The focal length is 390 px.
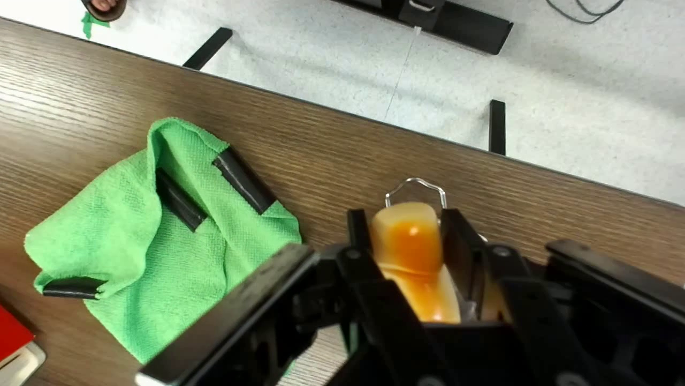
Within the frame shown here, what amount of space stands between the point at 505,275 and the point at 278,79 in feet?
3.287

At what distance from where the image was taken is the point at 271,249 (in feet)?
0.932

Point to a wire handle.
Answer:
(415, 179)

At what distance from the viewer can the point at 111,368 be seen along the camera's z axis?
1.116 feet

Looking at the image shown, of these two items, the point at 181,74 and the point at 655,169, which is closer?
the point at 181,74

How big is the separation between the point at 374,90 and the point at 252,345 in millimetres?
974

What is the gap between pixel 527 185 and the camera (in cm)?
25.4

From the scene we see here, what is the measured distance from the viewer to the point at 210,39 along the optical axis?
943 mm

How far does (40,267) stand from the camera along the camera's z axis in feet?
0.985

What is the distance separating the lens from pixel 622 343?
0.341 ft

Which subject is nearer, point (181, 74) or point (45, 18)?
point (181, 74)

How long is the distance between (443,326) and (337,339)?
0.222 meters

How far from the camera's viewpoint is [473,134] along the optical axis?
39.57 inches

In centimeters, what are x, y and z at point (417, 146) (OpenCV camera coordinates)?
(4.9, -3.2, 25.9)

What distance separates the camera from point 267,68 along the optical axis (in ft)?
3.385

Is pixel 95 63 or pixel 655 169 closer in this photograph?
pixel 95 63

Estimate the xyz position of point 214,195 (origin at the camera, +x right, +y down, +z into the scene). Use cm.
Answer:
(-8.8, 0.1, 26.8)

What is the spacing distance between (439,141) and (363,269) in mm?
157
